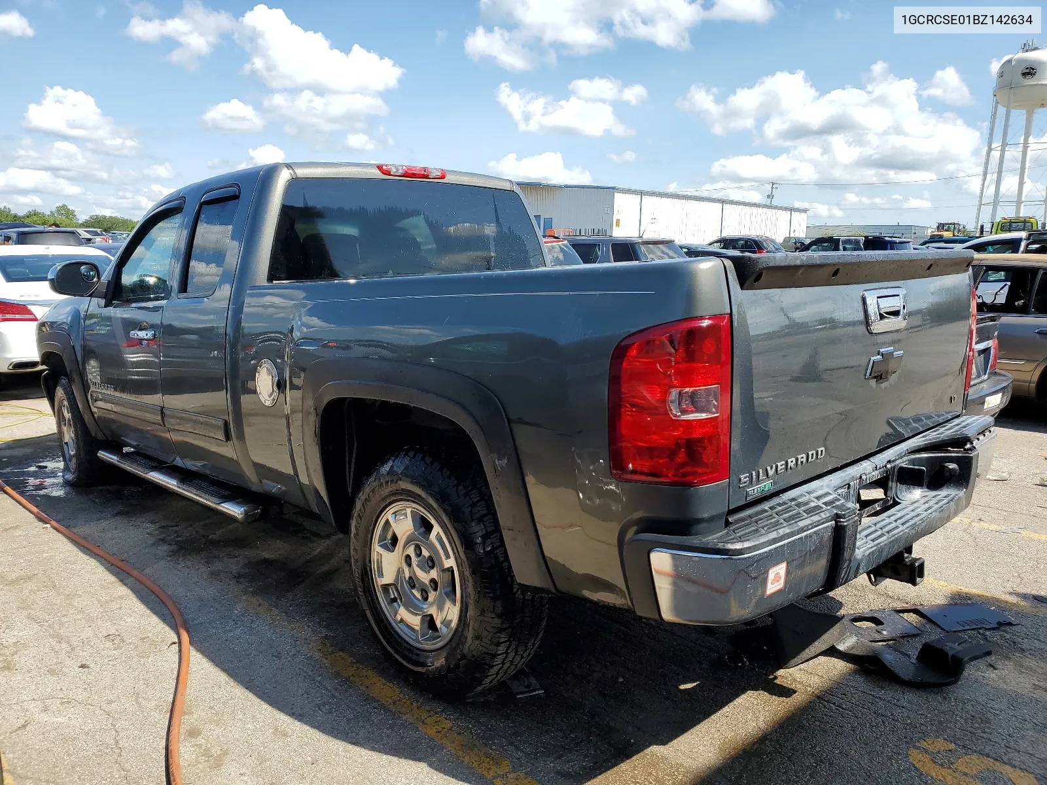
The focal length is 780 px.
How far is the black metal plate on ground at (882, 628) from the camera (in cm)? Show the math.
Edge pixels: (847, 630), (911, 622)
True span ≈ 27.8 cm
Apparent span = √((911 - 847)² + (630 - 622)²) = 64 px
Depth = focal length · true span / apparent span = 780 · 27.8 / 64 = 338.8 cm
